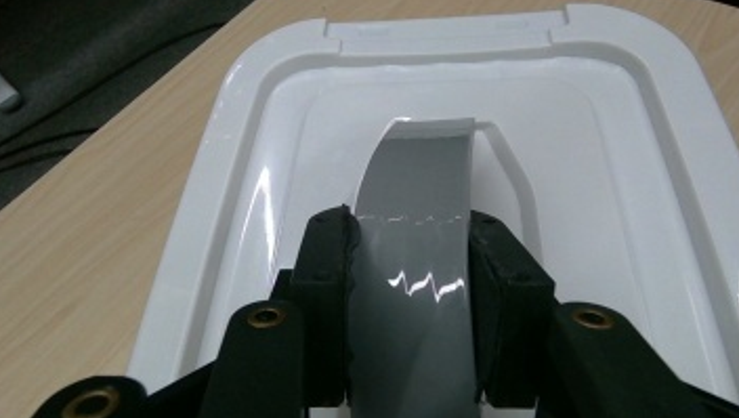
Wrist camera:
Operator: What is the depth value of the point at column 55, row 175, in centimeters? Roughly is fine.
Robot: 35cm
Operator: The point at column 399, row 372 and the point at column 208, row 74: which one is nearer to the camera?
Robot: The point at column 399, row 372
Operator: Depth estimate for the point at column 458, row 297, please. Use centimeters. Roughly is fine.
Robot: 9cm
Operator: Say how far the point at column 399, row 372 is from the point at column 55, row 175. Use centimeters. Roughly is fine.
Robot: 36cm
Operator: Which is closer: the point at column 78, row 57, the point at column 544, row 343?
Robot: The point at column 544, row 343
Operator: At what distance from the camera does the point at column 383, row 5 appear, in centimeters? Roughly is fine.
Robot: 40cm
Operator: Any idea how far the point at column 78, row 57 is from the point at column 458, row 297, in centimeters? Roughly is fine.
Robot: 175cm
